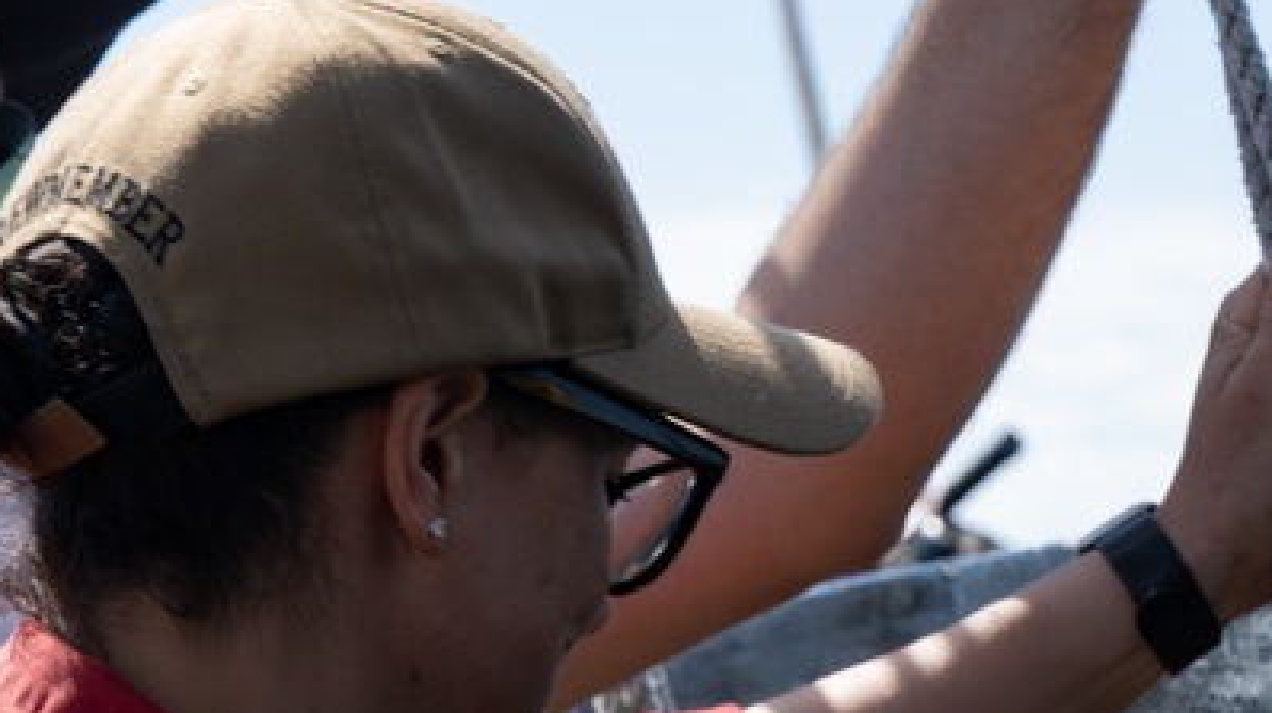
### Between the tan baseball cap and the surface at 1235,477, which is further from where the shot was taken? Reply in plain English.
The surface at 1235,477, by depth.

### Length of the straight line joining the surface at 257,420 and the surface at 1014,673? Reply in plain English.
Estimated: 0.4 m.

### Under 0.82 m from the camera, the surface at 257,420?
No

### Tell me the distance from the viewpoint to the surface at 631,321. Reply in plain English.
Somewhere near 1.5 m.

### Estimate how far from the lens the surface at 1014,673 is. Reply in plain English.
About 1.8 m from the camera.

